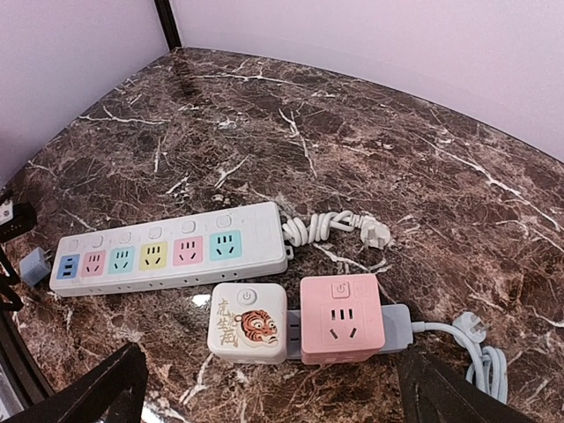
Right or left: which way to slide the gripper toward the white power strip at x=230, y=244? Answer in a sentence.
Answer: I'd say left.
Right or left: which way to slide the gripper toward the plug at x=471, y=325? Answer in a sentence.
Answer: I'd say right.
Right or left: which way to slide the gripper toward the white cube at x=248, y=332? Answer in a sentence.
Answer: I'd say left.
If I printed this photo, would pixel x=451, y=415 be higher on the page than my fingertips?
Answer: No.
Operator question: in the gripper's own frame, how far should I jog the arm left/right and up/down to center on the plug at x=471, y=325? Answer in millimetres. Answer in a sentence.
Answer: In the gripper's own frame, pointing the fingers straight at the plug at x=471, y=325 calls for a shift of 190 mm to the right and 113 mm down.
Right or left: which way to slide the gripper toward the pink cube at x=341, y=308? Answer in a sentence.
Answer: I'd say right.
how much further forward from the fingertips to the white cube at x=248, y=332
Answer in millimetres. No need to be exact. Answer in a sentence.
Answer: The white cube at x=248, y=332 is 84 mm ahead.
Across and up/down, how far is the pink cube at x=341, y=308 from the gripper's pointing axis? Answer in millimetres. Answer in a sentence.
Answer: Aligning the claw with the pink cube at x=341, y=308 in the end effector's frame takes 48 mm to the right and 64 mm down.
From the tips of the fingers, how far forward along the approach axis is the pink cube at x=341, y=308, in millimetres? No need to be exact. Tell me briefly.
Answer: 95 mm.
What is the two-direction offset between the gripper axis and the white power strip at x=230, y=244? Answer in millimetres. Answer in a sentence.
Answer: It's 47 mm to the left and 78 mm down.
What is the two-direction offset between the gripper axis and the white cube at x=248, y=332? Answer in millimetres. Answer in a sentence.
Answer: The in-plane displacement from the gripper axis to the white cube at x=248, y=332 amounts to 19 mm to the left and 77 mm down.
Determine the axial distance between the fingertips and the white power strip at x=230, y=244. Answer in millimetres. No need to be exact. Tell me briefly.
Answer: Something like 206 mm.
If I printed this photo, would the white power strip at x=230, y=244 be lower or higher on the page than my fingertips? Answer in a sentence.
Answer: The white power strip at x=230, y=244 is higher in the photo.
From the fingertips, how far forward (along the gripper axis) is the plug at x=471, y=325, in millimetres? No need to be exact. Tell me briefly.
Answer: Roughly 104 mm.
